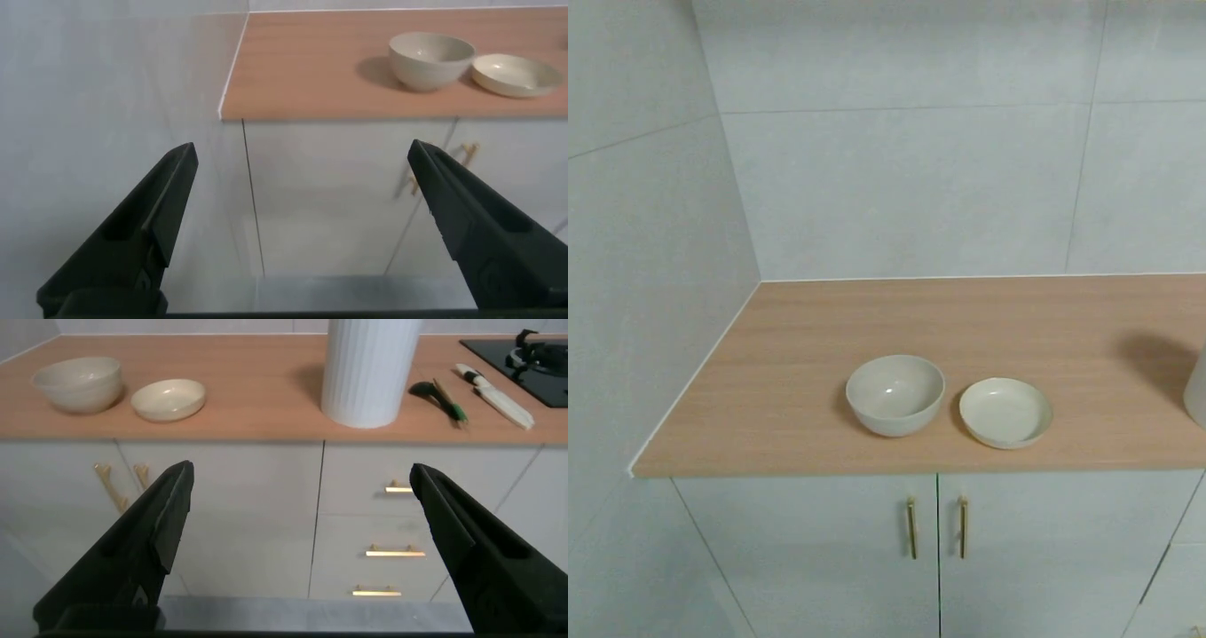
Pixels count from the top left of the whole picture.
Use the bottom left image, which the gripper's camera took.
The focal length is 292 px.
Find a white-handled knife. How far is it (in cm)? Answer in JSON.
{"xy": [495, 395], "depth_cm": 55.7}
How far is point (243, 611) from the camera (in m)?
1.008
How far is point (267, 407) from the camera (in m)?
0.534
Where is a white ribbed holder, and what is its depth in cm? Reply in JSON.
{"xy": [370, 368], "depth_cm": 41.4}
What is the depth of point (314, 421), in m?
0.496
